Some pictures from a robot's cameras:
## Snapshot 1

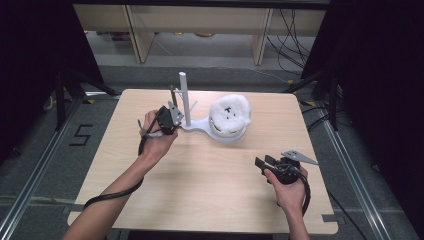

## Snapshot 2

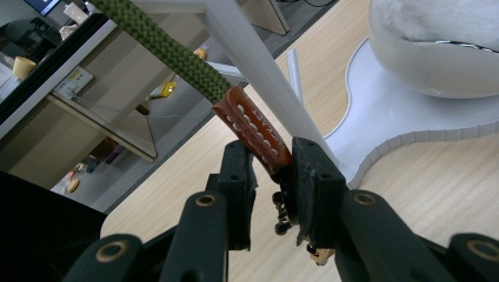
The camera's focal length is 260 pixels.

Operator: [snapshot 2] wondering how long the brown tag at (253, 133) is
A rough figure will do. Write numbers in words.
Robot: Three centimetres.
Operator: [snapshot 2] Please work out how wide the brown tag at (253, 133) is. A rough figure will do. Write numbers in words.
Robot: One centimetre.
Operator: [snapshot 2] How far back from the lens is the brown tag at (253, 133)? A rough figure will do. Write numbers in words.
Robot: Nine centimetres.
